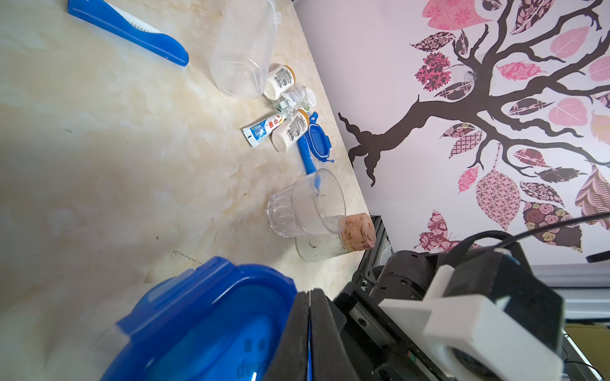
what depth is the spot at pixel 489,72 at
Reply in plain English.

About 52.7 centimeters from the camera.

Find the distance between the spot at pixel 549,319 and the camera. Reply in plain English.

Depth: 8.1 centimeters.

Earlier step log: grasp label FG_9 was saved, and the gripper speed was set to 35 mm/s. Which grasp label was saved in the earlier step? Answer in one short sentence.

The saved grasp label was FG_9.

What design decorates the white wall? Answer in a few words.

A tree with patterned leaves

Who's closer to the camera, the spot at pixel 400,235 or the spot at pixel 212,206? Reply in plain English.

The nearer one is the spot at pixel 212,206.

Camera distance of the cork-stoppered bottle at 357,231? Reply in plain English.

The cork-stoppered bottle at 357,231 sits about 29.6 centimeters away.

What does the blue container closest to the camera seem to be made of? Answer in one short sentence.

It seems to be made of plastic.

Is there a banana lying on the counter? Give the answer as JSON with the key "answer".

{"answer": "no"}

